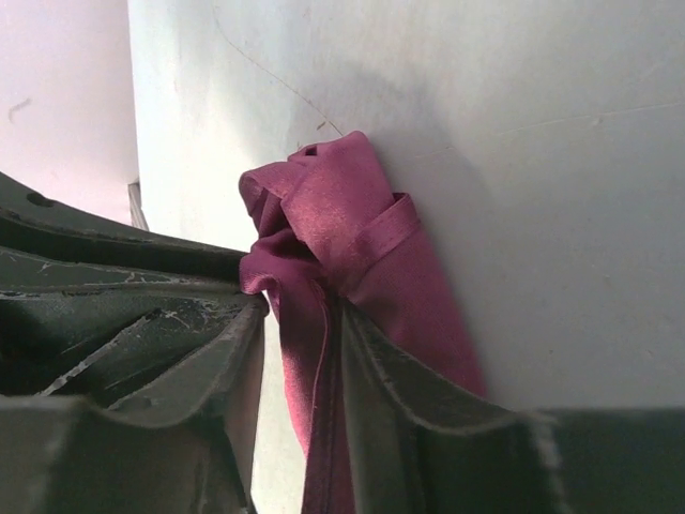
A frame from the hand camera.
pixel (36, 290) depth:
5 inches
pixel (321, 243) z-depth:
5 inches
camera-to-pixel (554, 368) distance:
4 inches
